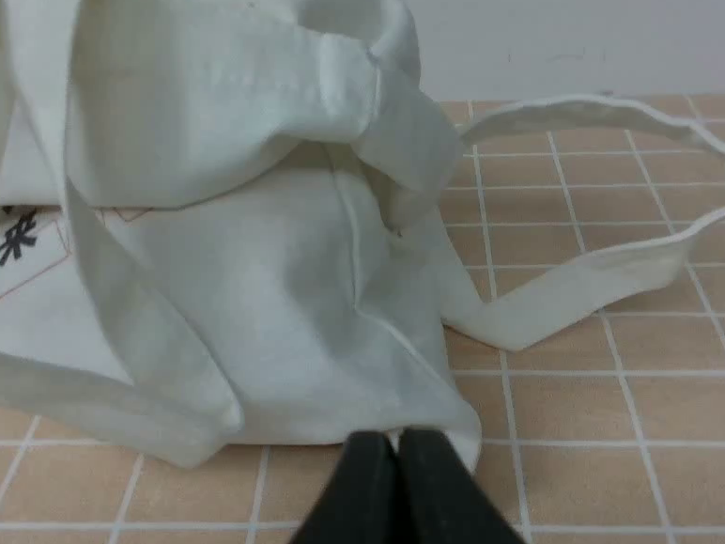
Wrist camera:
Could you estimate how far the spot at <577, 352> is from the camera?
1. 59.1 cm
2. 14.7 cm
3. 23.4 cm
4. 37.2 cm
4
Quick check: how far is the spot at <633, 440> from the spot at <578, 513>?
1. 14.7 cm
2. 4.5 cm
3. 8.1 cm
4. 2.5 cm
2
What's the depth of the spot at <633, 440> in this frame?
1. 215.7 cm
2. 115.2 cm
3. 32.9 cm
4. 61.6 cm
3
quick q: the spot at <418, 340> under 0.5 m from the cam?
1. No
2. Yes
2
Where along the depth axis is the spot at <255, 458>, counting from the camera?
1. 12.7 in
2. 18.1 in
1
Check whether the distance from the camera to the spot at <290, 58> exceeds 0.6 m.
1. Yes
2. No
2
